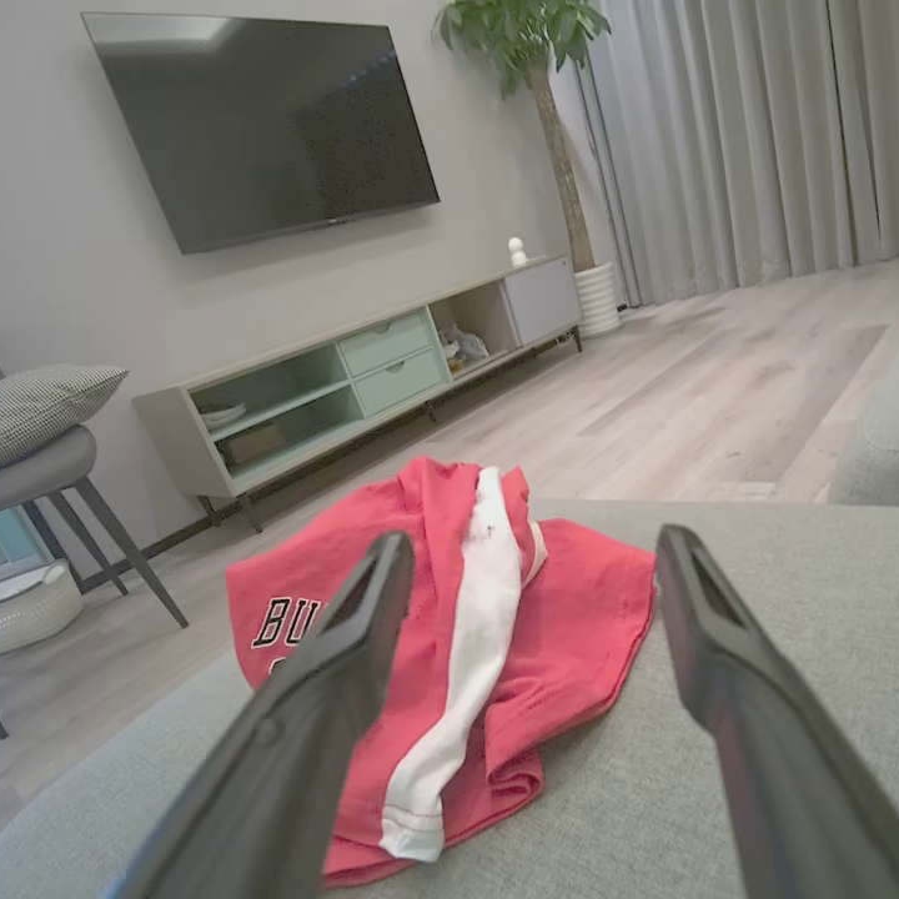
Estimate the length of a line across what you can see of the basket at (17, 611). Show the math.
Real size ≈ 19.1 cm
Edges: (7, 579), (28, 645)
Size in pixels = √((28 − 7)² + (645 − 579)²) = 69 px
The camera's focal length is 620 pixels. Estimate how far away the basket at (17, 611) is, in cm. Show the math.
Distance from the camera = focal length × real size / size in pixels = 620 × 19.1 / 69 = 171.6 cm
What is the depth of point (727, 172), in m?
3.216
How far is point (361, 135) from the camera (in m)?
2.369
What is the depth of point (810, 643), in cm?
28.2
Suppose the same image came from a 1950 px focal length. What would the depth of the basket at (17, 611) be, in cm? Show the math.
Distance from the camera = focal length × real size / size in pixels = 1950 × 19.1 / 69 = 539.8 cm
